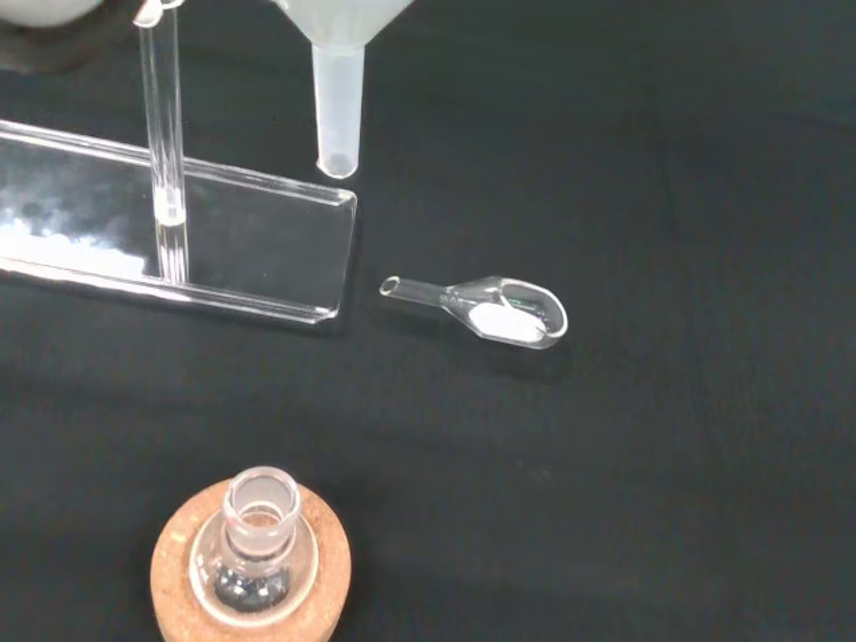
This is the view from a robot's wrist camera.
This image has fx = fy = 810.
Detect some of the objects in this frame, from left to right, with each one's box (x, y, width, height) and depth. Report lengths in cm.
clear acrylic stand: [0, 0, 357, 325], 45.6 cm
round cork ring: [150, 480, 200, 162], 31.2 cm
clear glass flask: [189, 467, 129, 160], 30.4 cm
clear glass scoop: [380, 277, 187, 72], 46.0 cm

